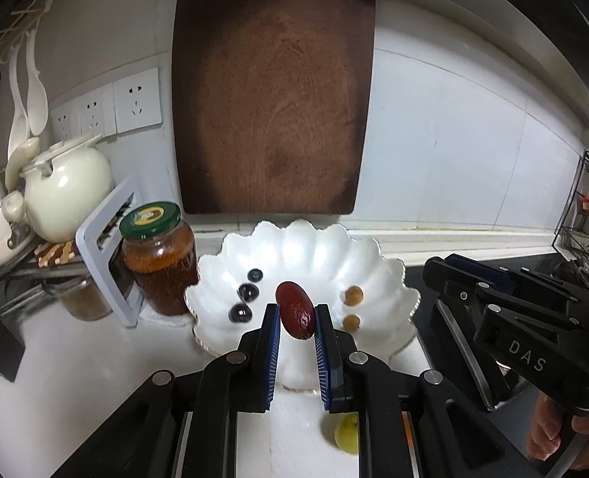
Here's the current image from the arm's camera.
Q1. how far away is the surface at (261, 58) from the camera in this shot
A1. Around 248 mm

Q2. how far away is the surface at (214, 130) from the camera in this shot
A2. Around 297 mm

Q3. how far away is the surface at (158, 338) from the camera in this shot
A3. Around 280 mm

